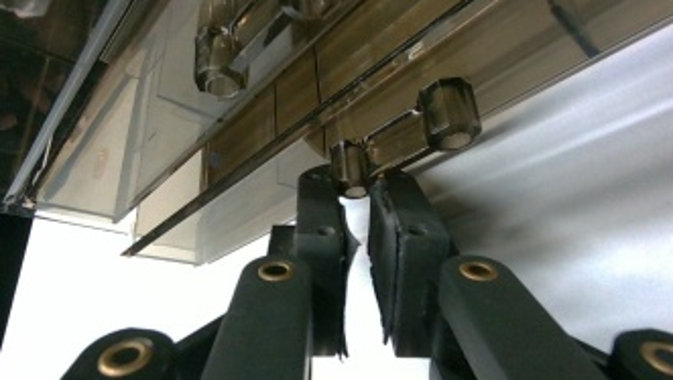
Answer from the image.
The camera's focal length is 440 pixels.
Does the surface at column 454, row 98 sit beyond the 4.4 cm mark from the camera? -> Yes
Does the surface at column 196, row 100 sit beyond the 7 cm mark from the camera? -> Yes
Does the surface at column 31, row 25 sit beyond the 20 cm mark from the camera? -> No
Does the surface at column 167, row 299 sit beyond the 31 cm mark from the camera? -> No
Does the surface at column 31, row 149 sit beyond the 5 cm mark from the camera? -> Yes
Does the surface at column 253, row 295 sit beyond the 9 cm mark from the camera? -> No
